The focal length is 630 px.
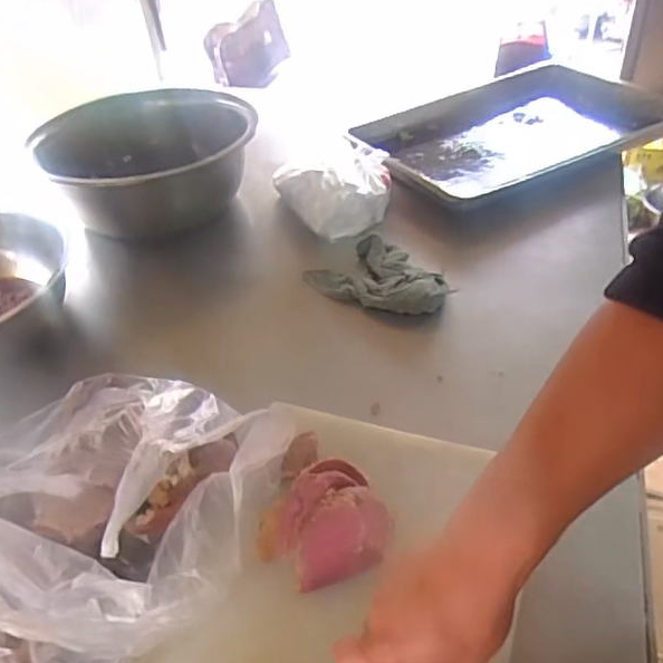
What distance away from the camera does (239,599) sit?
0.572 metres

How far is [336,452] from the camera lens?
66.9 cm

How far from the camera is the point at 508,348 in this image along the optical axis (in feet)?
2.804

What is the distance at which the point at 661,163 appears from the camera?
2.574 meters

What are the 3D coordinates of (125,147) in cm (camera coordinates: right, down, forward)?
(-41.2, -36.6, 128.4)

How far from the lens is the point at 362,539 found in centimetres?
57.5

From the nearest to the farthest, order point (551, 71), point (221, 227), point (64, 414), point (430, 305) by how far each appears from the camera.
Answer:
1. point (64, 414)
2. point (430, 305)
3. point (221, 227)
4. point (551, 71)

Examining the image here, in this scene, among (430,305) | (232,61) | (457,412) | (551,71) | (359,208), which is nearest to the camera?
(457,412)

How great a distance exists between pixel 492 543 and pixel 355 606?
0.237 m

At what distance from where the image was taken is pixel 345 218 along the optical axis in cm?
106.9

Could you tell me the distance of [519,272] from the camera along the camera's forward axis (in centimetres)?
97.5

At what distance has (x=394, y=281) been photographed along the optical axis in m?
0.922

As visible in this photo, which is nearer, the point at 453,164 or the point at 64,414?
the point at 64,414

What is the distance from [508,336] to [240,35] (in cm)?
157.4

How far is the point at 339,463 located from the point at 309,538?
86 mm

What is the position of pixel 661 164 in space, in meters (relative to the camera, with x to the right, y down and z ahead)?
(1.318, -0.663, 2.581)

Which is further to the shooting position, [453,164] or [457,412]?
[453,164]

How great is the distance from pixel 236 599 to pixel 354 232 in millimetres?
674

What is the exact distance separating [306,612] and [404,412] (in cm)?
27.5

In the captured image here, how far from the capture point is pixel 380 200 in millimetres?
1076

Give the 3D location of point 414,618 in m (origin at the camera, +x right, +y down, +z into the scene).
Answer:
(0.051, 0.175, 0.376)

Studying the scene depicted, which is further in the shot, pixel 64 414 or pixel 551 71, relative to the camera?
pixel 551 71

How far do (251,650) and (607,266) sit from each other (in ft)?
2.450
